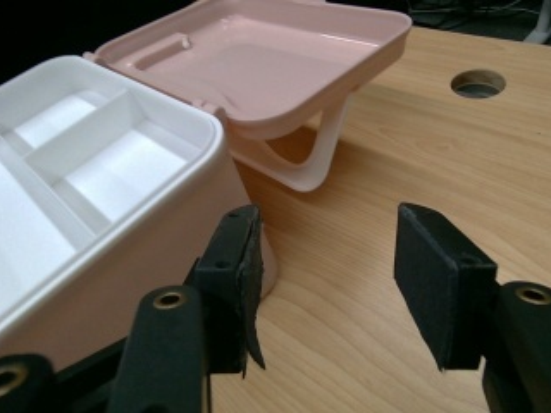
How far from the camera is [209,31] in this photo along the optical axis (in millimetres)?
367

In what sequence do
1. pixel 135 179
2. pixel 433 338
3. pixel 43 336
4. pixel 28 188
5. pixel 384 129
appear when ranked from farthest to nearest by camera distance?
pixel 384 129 > pixel 28 188 > pixel 135 179 > pixel 43 336 > pixel 433 338

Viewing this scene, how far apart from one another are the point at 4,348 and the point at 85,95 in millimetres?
216

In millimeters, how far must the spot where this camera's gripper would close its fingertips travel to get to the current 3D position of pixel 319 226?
184

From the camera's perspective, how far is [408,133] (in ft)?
1.096

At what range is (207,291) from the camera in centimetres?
7.2

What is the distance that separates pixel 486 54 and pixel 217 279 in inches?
16.71

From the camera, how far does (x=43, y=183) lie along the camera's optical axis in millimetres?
204

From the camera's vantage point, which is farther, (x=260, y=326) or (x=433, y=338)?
(x=260, y=326)

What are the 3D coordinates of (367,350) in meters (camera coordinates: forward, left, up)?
(0.224, -0.056, -0.088)

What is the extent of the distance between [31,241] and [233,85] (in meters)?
0.169

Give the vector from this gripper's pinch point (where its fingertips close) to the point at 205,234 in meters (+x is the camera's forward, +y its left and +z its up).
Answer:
(0.085, 0.052, -0.008)

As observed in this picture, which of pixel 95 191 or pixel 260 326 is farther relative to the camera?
pixel 260 326

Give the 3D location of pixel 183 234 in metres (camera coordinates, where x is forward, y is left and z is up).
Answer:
(0.185, 0.044, -0.014)

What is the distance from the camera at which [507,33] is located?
146.0cm

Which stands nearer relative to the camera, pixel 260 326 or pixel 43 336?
pixel 43 336

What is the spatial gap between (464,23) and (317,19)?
1.630 m

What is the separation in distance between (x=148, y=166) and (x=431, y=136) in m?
0.238

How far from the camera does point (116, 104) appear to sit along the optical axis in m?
0.242

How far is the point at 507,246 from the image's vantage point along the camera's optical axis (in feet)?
0.790

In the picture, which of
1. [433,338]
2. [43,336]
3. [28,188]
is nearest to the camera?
[433,338]

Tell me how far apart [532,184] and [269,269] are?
0.204 metres

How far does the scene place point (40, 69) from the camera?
0.294 m

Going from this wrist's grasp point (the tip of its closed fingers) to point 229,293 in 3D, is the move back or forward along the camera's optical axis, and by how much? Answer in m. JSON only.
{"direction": "back", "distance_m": 0.040}

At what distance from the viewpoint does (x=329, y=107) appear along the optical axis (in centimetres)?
23.9

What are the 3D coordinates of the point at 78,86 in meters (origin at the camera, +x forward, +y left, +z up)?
(0.306, 0.156, 0.095)

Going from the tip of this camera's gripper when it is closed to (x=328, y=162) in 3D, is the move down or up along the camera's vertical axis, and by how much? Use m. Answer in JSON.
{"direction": "up", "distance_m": 0.036}
